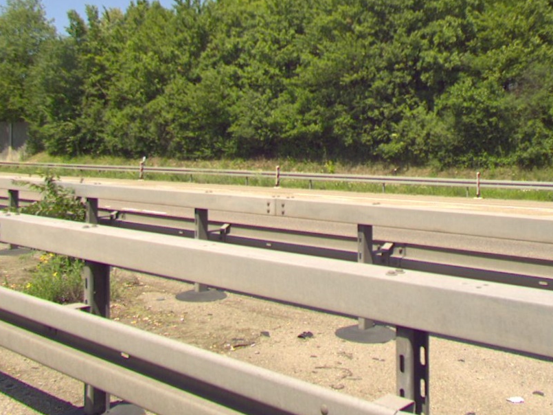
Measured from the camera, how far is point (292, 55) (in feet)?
131

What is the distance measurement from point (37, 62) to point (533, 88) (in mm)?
42455

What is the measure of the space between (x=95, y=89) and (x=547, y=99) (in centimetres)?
3212

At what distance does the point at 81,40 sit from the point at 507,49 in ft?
104

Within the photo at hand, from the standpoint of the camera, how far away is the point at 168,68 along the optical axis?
4558cm

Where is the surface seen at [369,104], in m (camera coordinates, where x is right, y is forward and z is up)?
(4.87, 35.32, 5.25)

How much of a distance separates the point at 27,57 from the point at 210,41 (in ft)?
68.2

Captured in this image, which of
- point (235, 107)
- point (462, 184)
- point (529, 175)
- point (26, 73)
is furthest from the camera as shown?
point (26, 73)

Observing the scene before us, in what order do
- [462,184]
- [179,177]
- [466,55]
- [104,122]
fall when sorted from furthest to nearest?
1. [104,122]
2. [179,177]
3. [466,55]
4. [462,184]

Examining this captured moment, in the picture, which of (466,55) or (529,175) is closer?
(529,175)

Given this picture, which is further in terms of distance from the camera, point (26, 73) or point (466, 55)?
point (26, 73)

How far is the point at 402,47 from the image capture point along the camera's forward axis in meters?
34.8

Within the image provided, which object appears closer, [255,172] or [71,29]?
[255,172]

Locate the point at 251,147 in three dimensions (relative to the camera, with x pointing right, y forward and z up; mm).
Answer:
(-1467, 41188, 3537)

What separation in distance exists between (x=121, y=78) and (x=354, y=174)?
67.3 ft

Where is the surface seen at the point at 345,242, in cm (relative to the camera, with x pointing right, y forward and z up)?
(115, 1158, -55)

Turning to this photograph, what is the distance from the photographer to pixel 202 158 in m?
43.9

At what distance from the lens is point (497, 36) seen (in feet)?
107

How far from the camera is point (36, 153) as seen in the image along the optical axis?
57.6 metres

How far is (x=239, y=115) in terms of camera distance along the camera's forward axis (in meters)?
41.5

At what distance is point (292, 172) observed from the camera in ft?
128

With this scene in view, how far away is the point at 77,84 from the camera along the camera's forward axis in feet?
166

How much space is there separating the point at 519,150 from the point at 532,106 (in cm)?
222
